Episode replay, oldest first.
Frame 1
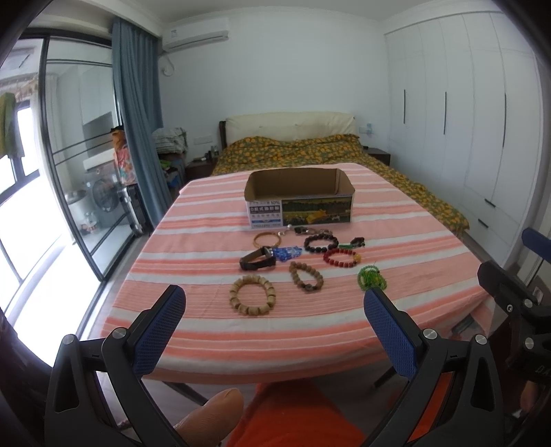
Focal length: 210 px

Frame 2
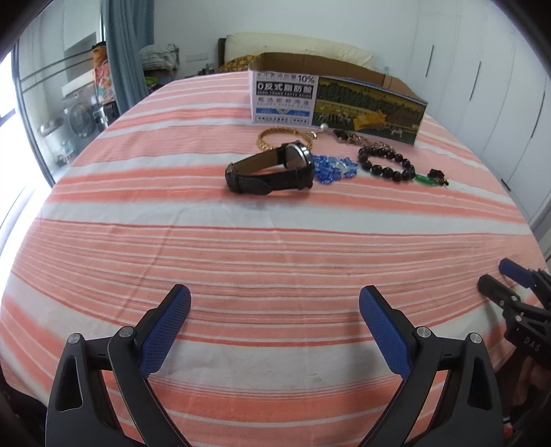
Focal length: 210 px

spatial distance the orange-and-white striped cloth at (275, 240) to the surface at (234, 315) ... 0.2 ft
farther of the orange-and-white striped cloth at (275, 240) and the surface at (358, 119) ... The surface at (358, 119)
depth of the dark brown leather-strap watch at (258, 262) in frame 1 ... 1.4 ft
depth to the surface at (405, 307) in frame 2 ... 0.4 ft
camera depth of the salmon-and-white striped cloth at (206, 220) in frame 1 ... 2.0 ft
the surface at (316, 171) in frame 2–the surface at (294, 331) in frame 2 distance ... 0.5 ft
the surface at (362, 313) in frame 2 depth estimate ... 0.3 ft
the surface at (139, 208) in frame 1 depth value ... 5.9 ft
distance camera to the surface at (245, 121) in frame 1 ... 7.7 ft
